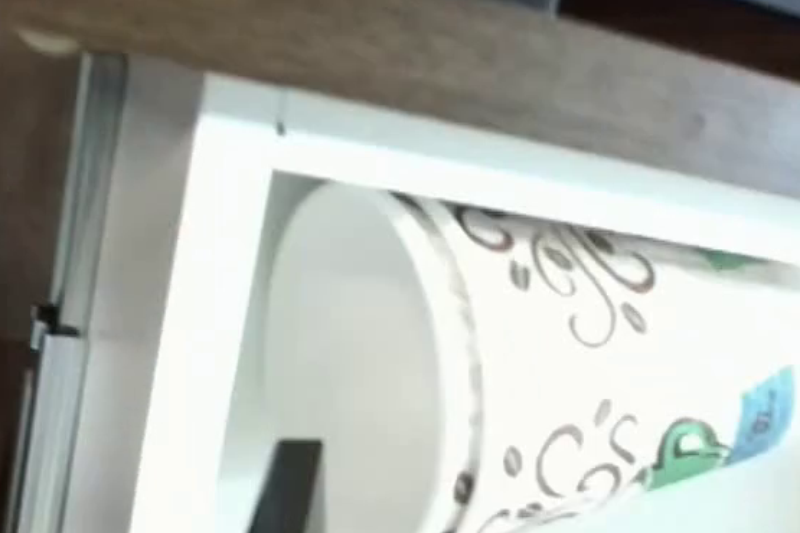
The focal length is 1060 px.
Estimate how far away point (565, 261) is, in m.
0.22
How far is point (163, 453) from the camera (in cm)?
17.8
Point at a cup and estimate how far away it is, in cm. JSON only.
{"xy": [531, 366], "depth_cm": 20.7}
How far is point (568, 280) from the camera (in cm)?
21.9
